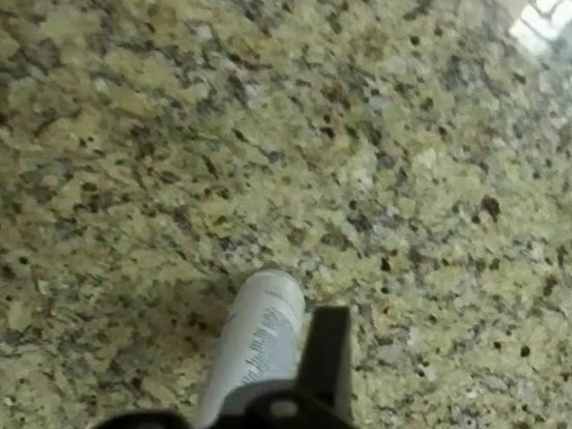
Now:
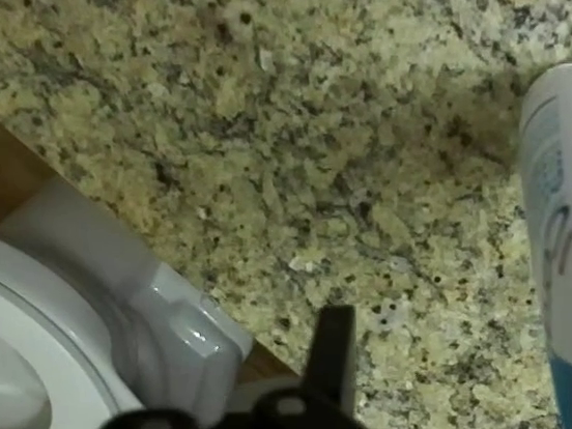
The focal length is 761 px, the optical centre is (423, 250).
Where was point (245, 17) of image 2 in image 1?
[23, 260]
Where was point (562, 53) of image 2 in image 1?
[258, 263]
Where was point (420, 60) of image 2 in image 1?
[159, 277]
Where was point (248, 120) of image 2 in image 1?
[36, 330]
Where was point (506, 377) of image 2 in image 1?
out of view
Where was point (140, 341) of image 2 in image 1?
out of view
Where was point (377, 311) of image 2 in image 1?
out of view
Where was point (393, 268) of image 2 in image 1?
hidden
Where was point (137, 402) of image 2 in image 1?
out of view
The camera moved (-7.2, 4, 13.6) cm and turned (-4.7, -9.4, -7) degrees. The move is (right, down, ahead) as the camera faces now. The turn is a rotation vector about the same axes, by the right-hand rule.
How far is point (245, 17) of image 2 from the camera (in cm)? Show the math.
Same point in image 1: (23, 260)
Lens distortion: small
Corrected for the turn = (23, 260) rotated by (4.7, 9.4, 7) degrees = (175, 160)
Shift in y = 160 - 17 = 143 px
Pixels from centre = 160 - 250 = -90 px
Depth = (focal length * move down - pixels from centre * move ahead) / shift = (761 * 4 - (-90) * 13.6) / 143 = (3044 - (-1224)) / 143 = 4268 / 143 = 29.8 cm
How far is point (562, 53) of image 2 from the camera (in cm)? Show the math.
Same point in image 1: (258, 263)
Lens distortion: small
Corrected for the turn = (258, 263) rotated by (4.7, 9.4, 7) degrees = (388, 189)
Shift in x = 388 - 562 = -174 px
Pixels from centre = 388 - 423 = -35 px
Depth = (focal length * move right - pixels from centre * move ahead) / shift = (761 * (-7.2) - (-35) * 13.6) / (-174) = (-5479.2 - (-476)) / (-174) = -5003.2 / (-174) = 28.8 cm
